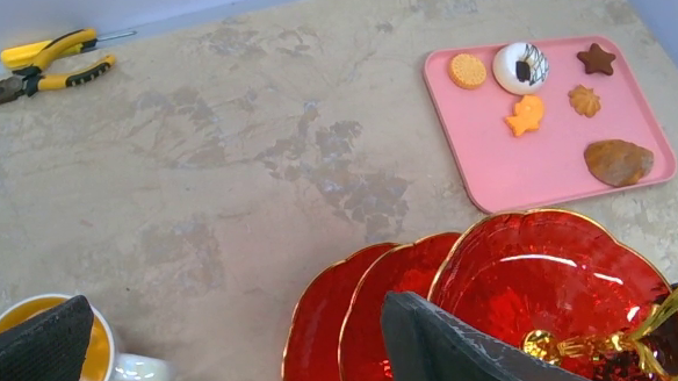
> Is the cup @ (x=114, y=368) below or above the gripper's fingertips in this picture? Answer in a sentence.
In the picture, the cup @ (x=114, y=368) is below the gripper's fingertips.
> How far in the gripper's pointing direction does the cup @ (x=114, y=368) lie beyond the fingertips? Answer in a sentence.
The remaining forward travel before the fingers are even with the cup @ (x=114, y=368) is 7.4 centimetres.
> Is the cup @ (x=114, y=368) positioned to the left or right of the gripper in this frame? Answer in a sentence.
From the hand's current position, the cup @ (x=114, y=368) is to the left.
